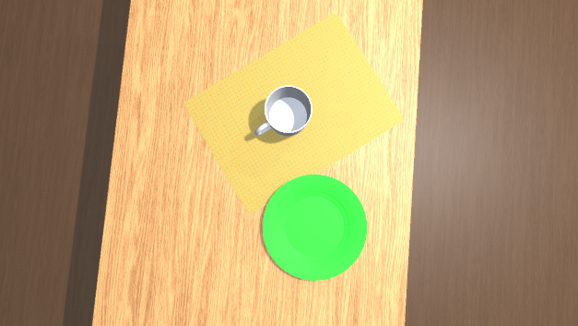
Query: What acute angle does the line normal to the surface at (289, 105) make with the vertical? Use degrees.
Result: Approximately 0 deg.
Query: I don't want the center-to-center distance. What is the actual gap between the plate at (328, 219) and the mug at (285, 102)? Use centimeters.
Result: Approximately 9.0 cm.
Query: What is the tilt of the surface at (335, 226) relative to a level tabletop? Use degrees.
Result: Approximately 0 deg.
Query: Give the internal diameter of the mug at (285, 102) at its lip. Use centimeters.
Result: Approximately 9.1 cm.
